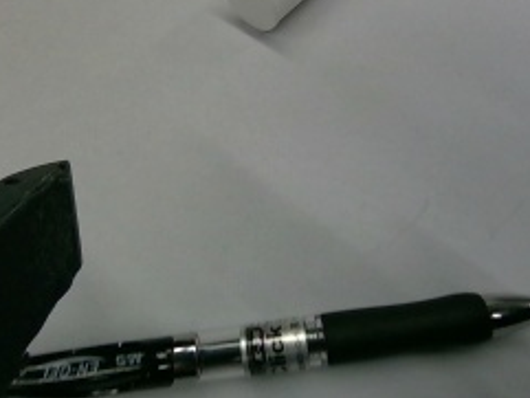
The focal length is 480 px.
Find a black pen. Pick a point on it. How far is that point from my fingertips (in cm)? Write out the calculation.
Where the fingertips would meet: pixel (302, 179), depth: about 11.2 cm
Black pen: pixel (291, 346), depth: about 11.0 cm
Forward = object depth - fingertip depth = 11.0 - 11.2 = -0.2 cm
Right of the fingertips: about -0.3 cm
Down from the fingertips: about 3.9 cm
Total distance = sqrt(forward^2 + right^2 + down^2) = sqrt((-0.2)^2 + (-0.3)^2 + 3.9^2) = 3.9 cm
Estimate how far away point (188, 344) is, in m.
0.11
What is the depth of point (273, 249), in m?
0.13
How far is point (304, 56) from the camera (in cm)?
16.5
